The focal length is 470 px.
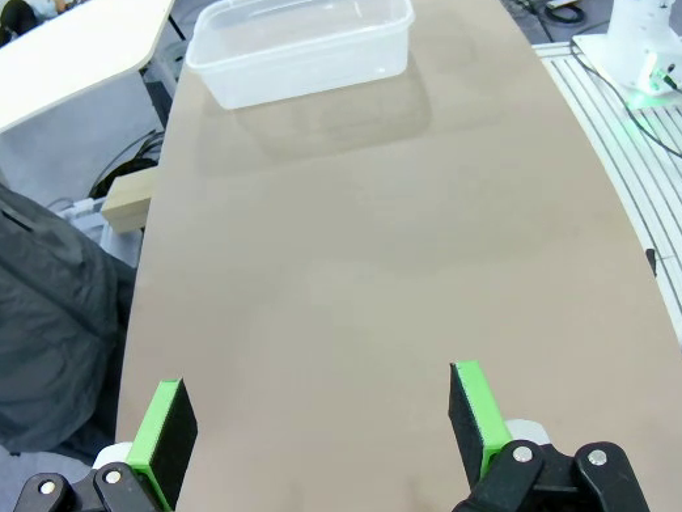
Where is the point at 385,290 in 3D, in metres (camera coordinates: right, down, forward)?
(0.046, 0.035, 0.494)

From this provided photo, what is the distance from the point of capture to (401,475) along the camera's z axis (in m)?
0.392

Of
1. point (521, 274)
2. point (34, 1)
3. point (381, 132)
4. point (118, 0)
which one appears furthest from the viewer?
point (34, 1)

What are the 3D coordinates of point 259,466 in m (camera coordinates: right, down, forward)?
(-0.075, 0.200, 0.416)

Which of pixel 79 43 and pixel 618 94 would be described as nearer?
pixel 618 94

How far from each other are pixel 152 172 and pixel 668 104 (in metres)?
1.670

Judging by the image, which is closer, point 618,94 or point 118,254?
point 618,94

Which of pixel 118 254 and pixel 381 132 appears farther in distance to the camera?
pixel 118 254

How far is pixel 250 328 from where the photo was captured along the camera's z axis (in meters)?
0.498

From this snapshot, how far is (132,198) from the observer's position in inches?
63.48

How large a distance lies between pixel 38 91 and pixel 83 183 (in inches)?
53.21

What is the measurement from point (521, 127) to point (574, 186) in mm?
113

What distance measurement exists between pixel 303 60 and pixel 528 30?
78.38 inches

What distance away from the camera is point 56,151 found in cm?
238.3

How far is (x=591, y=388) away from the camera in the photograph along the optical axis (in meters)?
0.397

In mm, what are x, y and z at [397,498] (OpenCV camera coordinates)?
(52, 213, 381)

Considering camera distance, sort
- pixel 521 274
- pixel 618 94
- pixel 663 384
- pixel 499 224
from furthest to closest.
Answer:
pixel 618 94 > pixel 499 224 > pixel 521 274 > pixel 663 384

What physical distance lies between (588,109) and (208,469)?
81.9cm

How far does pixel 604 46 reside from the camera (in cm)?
78.7

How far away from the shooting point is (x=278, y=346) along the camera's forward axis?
0.480 metres

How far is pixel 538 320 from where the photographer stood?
17.47 inches

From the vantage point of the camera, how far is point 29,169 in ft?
7.771

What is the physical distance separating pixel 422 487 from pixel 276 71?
1.798 feet
